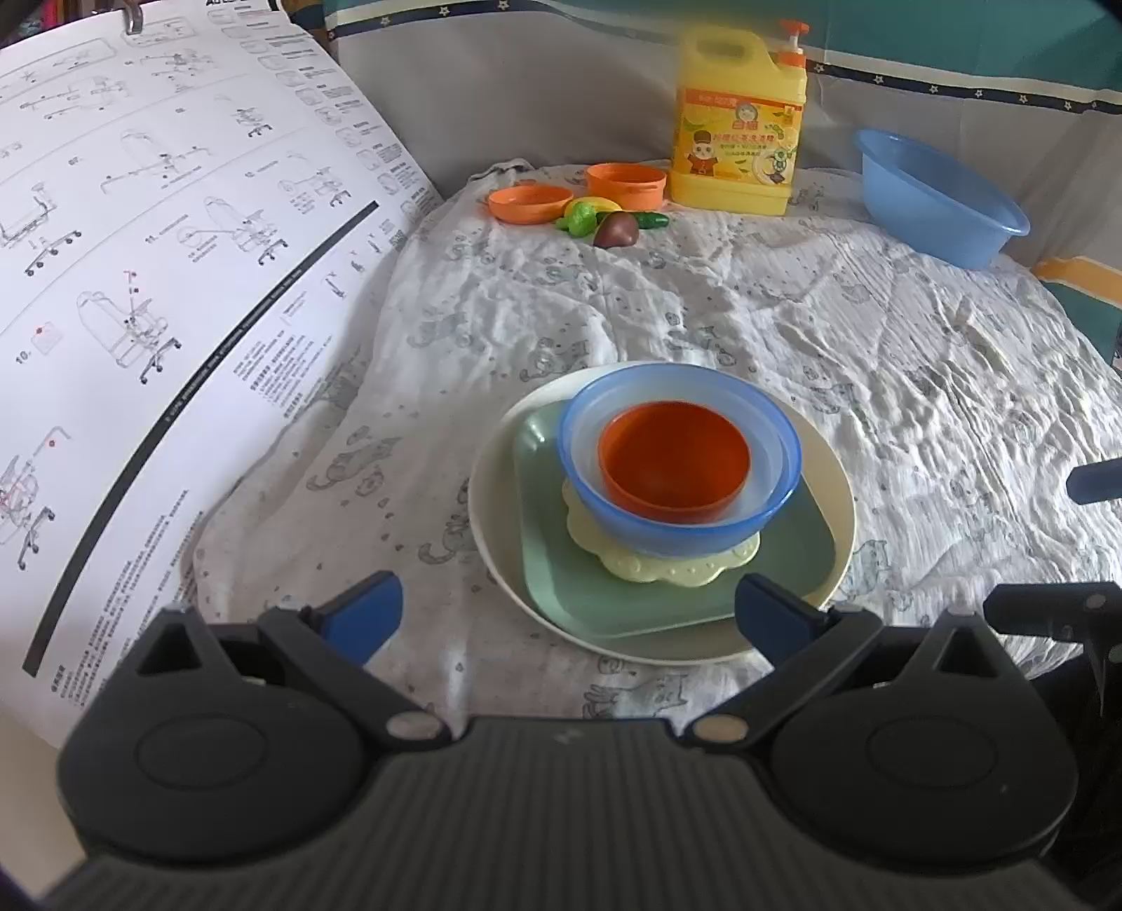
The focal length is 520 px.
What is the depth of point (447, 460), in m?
0.292
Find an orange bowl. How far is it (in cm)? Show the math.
Location: (674, 460)
Opposite edges: (598, 462), (749, 462)
Apparent size = 749 − 598 = 151 px
Actual size ≈ 6.7 cm
Distance from the camera = focal length × actual size / apparent size = 520 × 6.7 / 151 = 23.1 cm
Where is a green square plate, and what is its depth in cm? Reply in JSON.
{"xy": [793, 554], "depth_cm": 22.1}
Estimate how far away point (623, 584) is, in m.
0.221
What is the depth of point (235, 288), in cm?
32.9
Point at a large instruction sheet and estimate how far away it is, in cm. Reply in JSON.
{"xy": [141, 281], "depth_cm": 26.0}
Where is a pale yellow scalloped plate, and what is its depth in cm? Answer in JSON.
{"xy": [674, 568], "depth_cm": 21.5}
